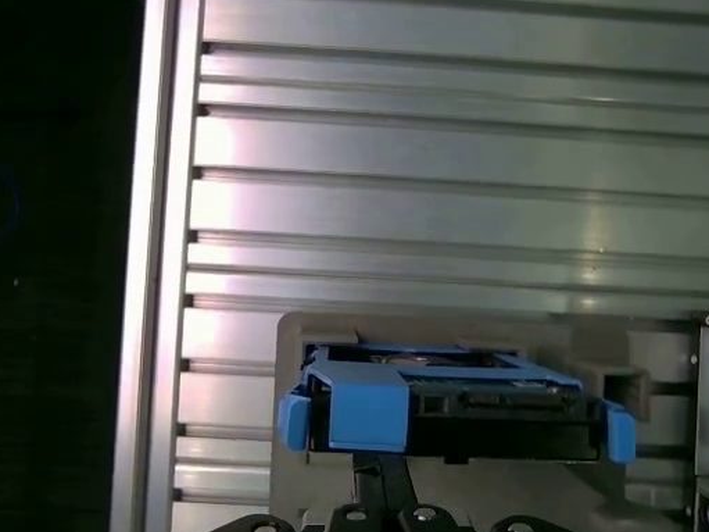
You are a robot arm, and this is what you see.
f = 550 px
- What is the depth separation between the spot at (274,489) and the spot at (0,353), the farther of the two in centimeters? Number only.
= 78.0
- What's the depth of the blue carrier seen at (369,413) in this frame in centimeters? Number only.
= 18.3
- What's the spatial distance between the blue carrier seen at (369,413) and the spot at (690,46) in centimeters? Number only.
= 33.4
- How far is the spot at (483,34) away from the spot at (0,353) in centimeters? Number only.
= 115.8
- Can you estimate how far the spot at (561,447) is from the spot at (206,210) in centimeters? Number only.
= 24.4
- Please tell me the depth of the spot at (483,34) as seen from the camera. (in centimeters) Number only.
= 34.9
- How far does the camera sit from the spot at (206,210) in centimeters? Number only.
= 34.1
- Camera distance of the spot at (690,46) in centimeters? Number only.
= 35.4
